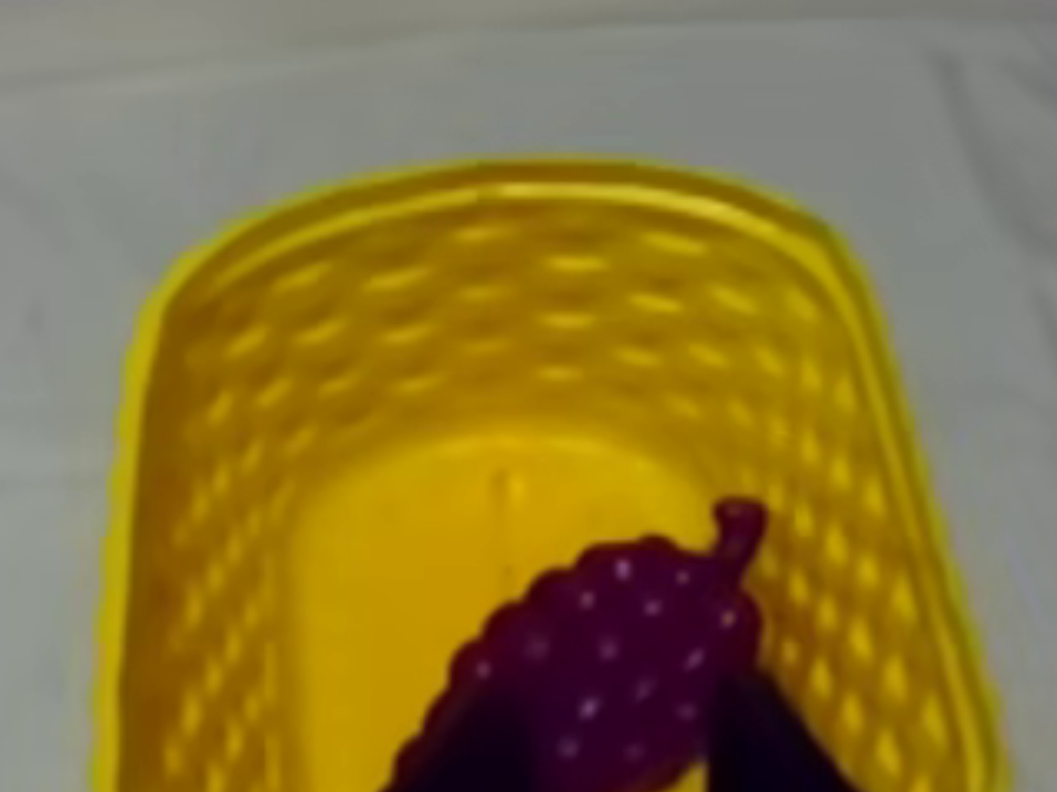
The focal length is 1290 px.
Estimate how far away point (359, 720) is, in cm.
34.4
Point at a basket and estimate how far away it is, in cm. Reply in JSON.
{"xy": [220, 458], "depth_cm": 33.0}
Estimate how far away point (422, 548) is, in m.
0.38
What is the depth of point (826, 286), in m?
0.33
